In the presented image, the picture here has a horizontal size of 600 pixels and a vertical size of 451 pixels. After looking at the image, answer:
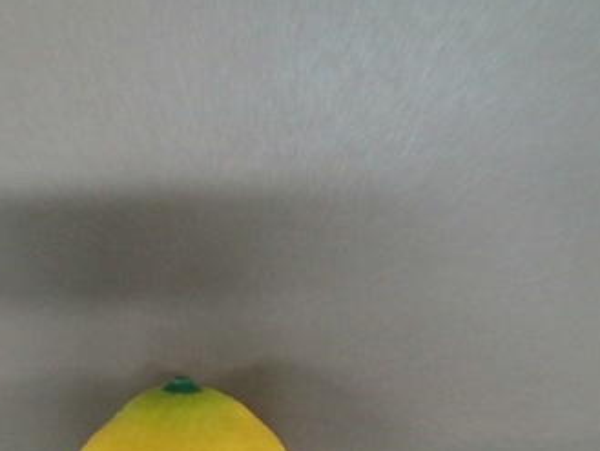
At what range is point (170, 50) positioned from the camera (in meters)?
0.18

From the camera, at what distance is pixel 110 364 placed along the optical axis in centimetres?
18.6

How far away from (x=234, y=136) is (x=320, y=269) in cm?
4.1

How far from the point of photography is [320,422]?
19.2 cm

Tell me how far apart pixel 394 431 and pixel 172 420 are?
2.68 inches

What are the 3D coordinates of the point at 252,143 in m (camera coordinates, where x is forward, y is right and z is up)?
(0.183, -0.012, 0.021)

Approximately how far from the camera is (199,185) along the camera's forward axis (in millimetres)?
183

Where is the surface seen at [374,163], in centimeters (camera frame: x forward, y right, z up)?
(18.6, 1.9, 1.5)

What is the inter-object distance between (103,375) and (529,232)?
0.12m

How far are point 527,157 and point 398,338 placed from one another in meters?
0.06

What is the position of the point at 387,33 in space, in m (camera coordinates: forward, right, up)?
(0.182, 0.021, 0.047)

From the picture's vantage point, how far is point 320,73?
0.18m

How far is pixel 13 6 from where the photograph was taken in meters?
0.17

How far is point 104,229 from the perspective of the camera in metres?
0.18

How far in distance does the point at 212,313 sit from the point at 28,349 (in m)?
0.05

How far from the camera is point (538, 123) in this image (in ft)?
0.62

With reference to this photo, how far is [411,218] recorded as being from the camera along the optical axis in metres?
0.19

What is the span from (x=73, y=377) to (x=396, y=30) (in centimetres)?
12.3
